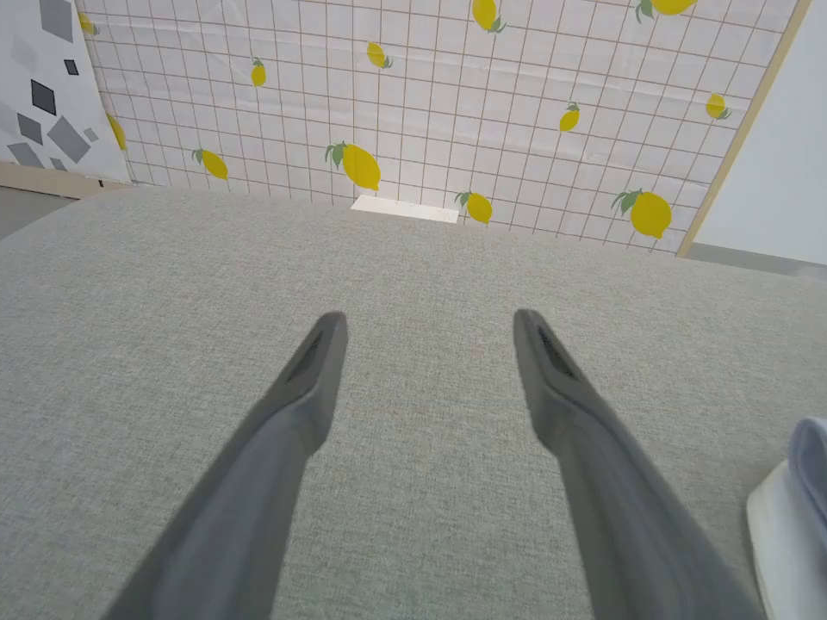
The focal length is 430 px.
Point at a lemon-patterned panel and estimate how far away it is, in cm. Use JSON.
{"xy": [424, 102], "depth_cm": 76.1}
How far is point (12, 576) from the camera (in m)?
0.15
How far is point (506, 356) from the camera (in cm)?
25.4
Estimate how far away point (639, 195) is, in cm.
78.3
